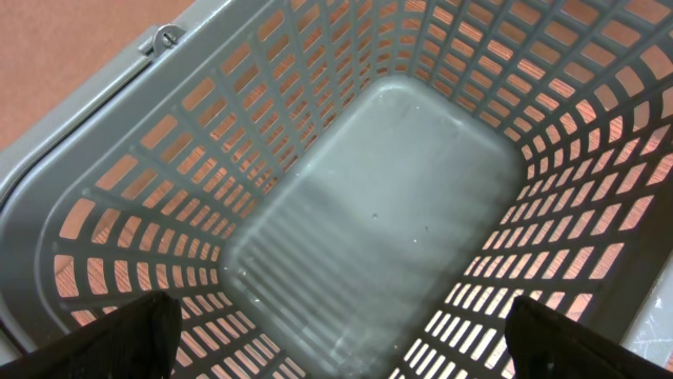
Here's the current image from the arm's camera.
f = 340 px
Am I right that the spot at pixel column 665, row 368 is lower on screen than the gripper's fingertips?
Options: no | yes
yes

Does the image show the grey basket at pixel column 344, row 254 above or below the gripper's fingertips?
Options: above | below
above

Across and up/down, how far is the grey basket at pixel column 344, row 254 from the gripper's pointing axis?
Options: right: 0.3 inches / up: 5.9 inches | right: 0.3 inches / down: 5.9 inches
right: 0.3 inches / down: 5.9 inches

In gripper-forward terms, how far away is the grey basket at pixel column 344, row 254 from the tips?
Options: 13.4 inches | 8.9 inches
8.9 inches

